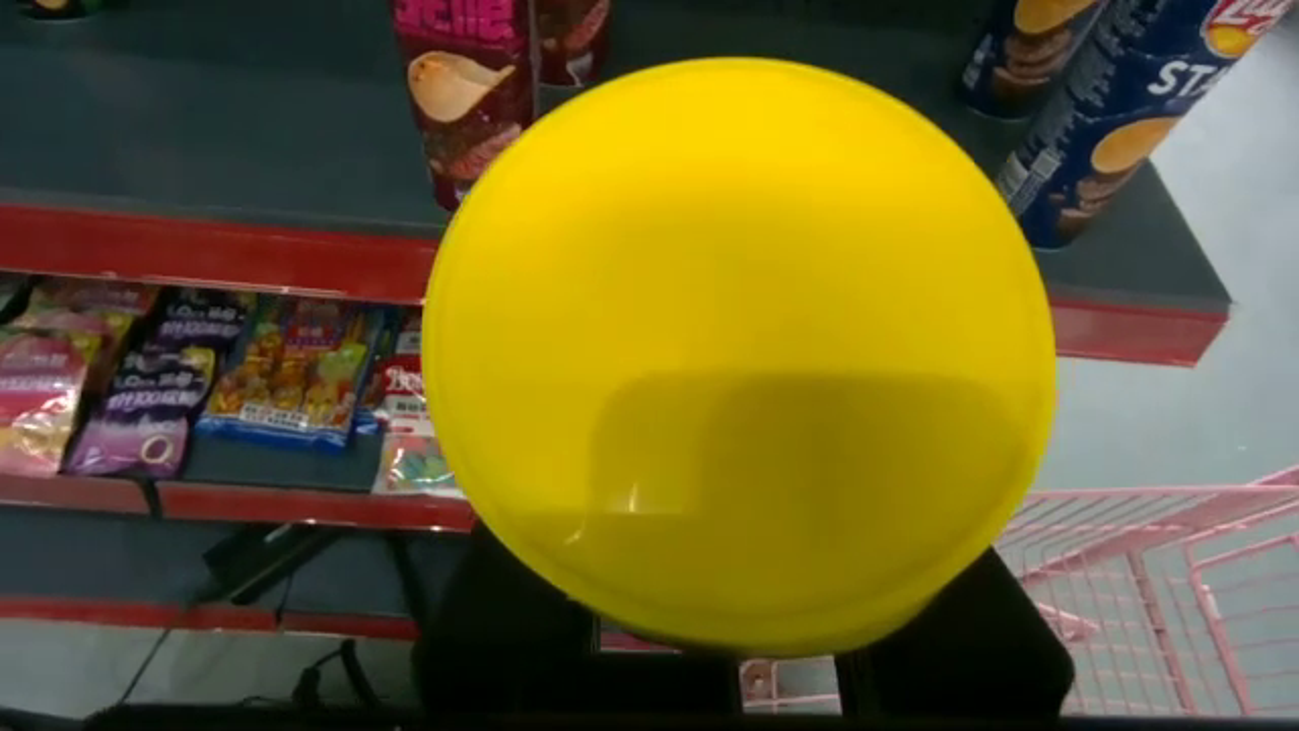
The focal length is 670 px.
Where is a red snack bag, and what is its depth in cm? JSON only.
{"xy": [461, 37], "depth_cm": 30.3}
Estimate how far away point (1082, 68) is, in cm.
37.2
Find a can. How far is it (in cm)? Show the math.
Location: (1166, 43)
Opposite edges: (1083, 48), (1170, 129)
Size in pixels = sqrt((1170 - 1083)^2 + (129 - 48)^2) = 119 px
Physical size: about 6.5 cm
Depth = focal length * physical size / size in pixels = 670 * 6.5 / 119 = 36.6 cm
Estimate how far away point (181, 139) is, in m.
0.426
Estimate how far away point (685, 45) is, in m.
0.541
